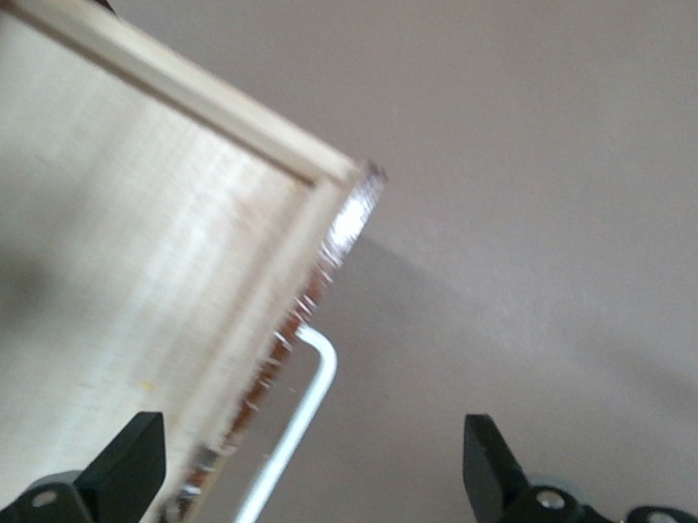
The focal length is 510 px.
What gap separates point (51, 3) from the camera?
21.3 cm

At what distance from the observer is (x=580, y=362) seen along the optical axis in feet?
1.449

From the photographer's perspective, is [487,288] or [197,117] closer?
[197,117]

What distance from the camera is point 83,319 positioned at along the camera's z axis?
26.6 cm

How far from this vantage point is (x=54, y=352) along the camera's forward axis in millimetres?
263

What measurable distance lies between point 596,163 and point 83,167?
39.6 centimetres

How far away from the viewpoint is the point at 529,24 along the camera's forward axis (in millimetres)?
426

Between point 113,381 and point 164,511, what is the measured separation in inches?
3.09

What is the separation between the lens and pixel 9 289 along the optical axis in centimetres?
25.7

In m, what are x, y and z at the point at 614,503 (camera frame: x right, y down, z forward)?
(0.233, 0.213, 0.450)

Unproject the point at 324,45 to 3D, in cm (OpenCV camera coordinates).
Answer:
(-2.0, -17.3, 40.2)

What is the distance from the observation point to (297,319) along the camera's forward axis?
0.721 feet

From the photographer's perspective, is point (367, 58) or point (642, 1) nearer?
point (367, 58)

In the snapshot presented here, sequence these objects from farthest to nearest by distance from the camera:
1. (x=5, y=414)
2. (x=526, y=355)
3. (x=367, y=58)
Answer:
(x=526, y=355) → (x=367, y=58) → (x=5, y=414)

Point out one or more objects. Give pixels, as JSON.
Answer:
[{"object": "handle", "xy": [292, 434]}]

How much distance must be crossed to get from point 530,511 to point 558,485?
1.293ft

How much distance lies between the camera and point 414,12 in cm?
41.2

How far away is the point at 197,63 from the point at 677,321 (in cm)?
46.5
